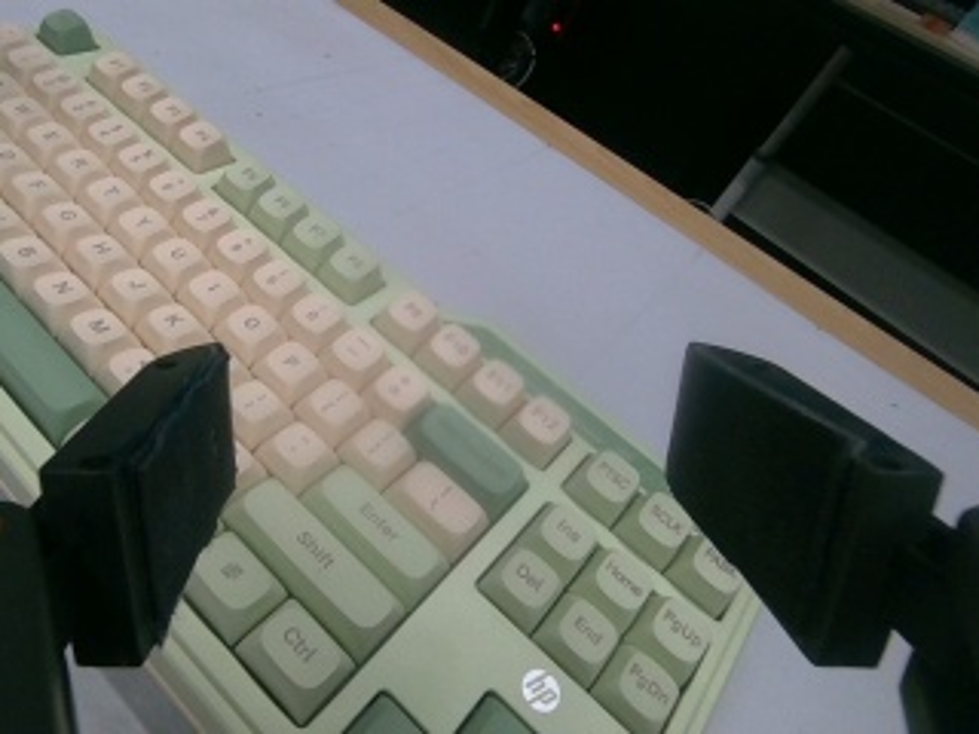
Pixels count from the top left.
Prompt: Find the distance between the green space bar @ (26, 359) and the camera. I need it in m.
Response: 0.180 metres

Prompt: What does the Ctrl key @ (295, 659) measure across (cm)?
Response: 2.1 centimetres

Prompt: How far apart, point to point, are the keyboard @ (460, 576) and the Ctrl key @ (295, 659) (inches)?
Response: 2.0 inches

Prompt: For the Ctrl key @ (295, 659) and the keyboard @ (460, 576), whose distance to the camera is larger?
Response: the keyboard

